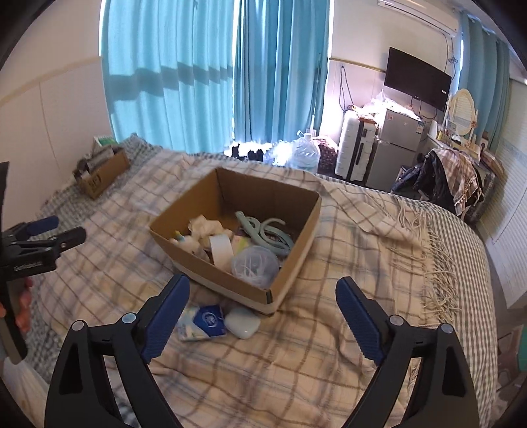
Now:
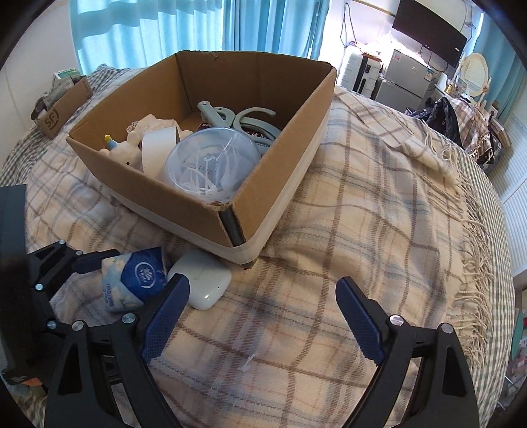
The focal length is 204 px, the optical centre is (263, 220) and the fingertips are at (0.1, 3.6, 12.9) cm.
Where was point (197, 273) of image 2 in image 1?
[241, 319]
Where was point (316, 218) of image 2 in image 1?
[310, 287]
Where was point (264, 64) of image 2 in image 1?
[277, 189]
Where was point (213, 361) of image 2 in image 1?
[252, 364]
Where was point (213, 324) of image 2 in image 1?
[252, 345]
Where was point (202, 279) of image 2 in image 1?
[244, 322]
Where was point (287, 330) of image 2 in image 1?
[293, 348]
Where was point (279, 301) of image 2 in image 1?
[288, 333]
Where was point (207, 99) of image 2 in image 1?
[240, 208]
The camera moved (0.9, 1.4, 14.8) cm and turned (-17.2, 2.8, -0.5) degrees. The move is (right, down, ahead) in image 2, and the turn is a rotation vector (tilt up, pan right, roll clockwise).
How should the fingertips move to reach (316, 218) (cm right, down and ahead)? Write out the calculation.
In image 1: (310, 287)
Lens distortion: too large to triangulate
Depth by eye ≈ 18.6 cm
Right of the camera ≈ 5.0 cm
Down from the camera ≈ -0.2 cm
From the fingertips = (right, down, depth) − fingertips = (5.0, -0.2, 18.6) − (0.1, 3.6, 12.9) = (4.9, -3.8, 5.7) cm
Between the fingers? no
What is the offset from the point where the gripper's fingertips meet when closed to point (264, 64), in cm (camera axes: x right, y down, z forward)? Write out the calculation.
In image 1: (277, 189)
Lens distortion: too large to triangulate
Depth by eye ≈ 17.5 cm
Right of the camera ≈ 0.1 cm
Down from the camera ≈ -17.2 cm
From the fingertips = (right, down, depth) − fingertips = (0.1, -17.2, 17.5) − (0.1, 3.6, 12.9) = (0.0, -20.8, 4.6) cm
Between the fingers? no
